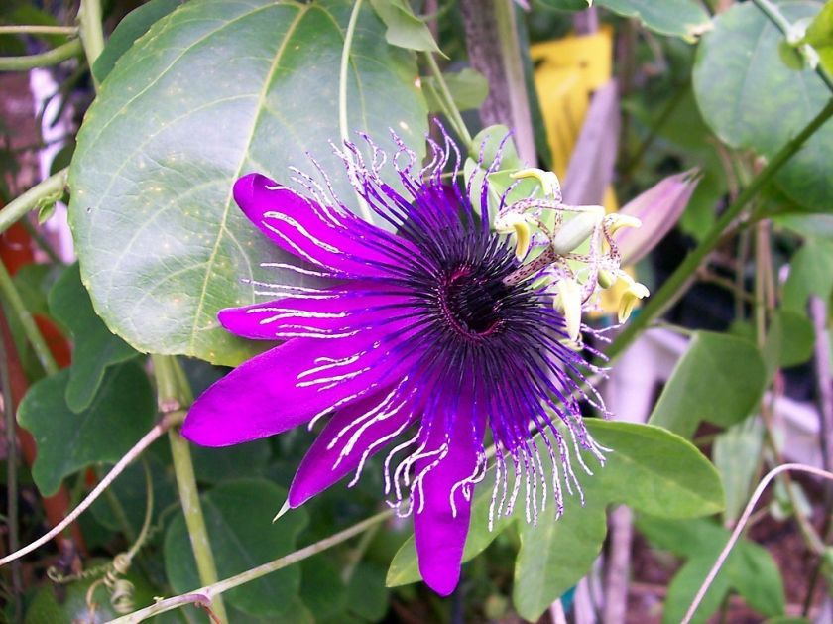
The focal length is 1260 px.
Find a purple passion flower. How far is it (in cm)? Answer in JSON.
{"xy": [405, 350], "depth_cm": 25.6}
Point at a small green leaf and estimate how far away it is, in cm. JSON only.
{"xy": [84, 338], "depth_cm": 29.8}
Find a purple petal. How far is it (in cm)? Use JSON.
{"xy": [290, 388], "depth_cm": 24.3}
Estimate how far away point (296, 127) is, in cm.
26.2
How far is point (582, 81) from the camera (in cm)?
40.3
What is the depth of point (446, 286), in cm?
27.6
